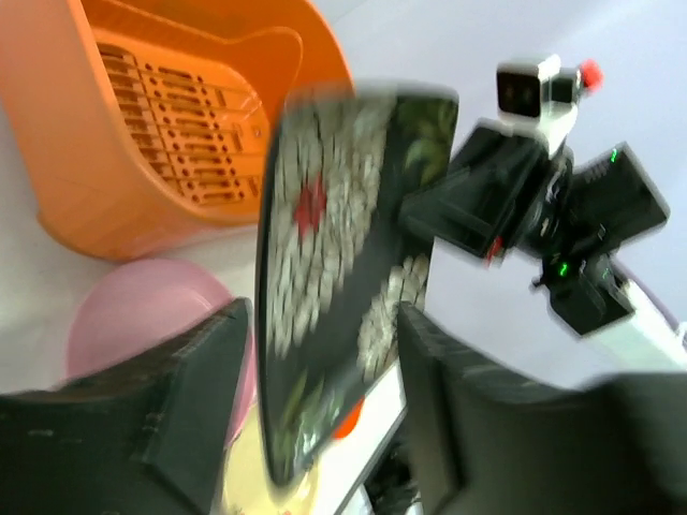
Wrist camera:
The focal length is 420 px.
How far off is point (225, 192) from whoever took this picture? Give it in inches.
Depth: 20.6 in.
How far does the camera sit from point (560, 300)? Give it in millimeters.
383 mm or so.
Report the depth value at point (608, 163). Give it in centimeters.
Estimated at 34.0 cm.
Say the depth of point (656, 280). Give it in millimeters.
Estimated at 689 mm.
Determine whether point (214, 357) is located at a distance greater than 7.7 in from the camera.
No.
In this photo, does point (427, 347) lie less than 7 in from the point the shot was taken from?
Yes.
